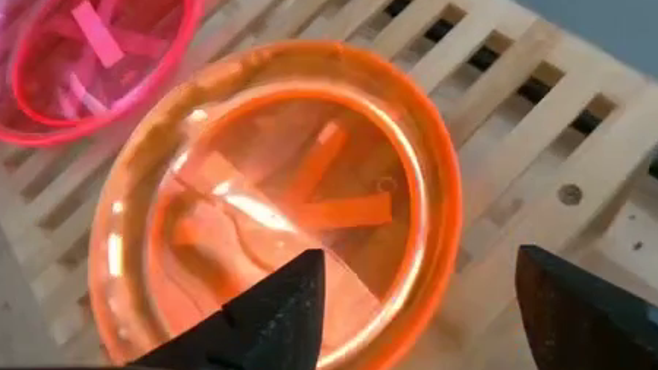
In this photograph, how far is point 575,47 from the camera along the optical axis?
185 millimetres

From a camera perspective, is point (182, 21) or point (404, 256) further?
point (182, 21)

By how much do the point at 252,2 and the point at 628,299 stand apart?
9.31 inches

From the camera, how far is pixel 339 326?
166 millimetres

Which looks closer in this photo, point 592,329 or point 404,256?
point 592,329

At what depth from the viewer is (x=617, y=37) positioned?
1208 mm

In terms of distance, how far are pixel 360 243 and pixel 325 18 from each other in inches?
4.75

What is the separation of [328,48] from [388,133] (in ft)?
0.167

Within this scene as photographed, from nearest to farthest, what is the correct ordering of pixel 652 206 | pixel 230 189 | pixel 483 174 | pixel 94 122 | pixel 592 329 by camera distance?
pixel 592 329 < pixel 483 174 < pixel 230 189 < pixel 94 122 < pixel 652 206

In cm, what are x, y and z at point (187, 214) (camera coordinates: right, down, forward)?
(-6.2, 1.3, 21.9)

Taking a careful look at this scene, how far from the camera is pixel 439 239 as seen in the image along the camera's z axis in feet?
0.557

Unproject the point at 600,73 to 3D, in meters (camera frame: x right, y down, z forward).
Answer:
(0.107, -0.044, 0.178)

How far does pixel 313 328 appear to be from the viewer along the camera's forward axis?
92 millimetres

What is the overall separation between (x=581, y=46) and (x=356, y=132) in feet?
0.325

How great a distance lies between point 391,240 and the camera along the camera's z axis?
0.594 feet

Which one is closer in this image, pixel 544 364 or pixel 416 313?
pixel 544 364

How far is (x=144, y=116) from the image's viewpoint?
253mm

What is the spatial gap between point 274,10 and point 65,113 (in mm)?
125

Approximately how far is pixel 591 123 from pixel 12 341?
0.499 metres

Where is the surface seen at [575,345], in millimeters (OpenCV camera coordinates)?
(41, 27, 75)

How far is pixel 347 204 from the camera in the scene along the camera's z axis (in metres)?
0.193

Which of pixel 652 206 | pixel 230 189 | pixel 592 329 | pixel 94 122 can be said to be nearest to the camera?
pixel 592 329

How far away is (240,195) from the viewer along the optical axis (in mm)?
214
